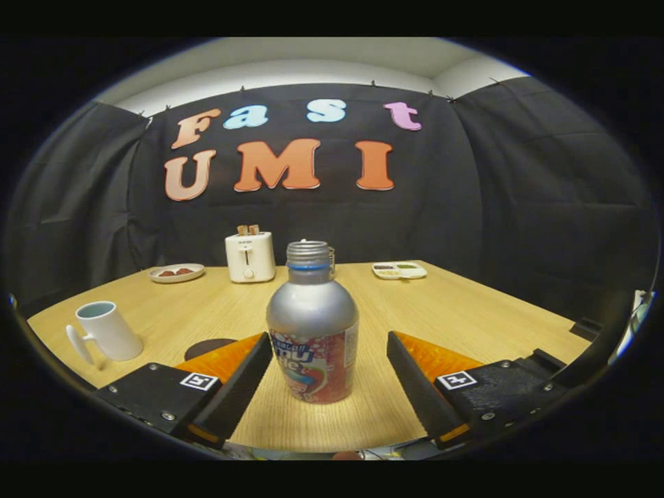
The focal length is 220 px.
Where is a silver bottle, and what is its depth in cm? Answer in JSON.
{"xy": [311, 325], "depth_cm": 14.4}
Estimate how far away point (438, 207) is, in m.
0.869
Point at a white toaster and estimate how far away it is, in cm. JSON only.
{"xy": [250, 256], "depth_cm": 67.5}
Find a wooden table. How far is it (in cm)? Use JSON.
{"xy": [469, 311], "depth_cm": 34.6}
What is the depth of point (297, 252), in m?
0.155
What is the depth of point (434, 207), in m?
0.873
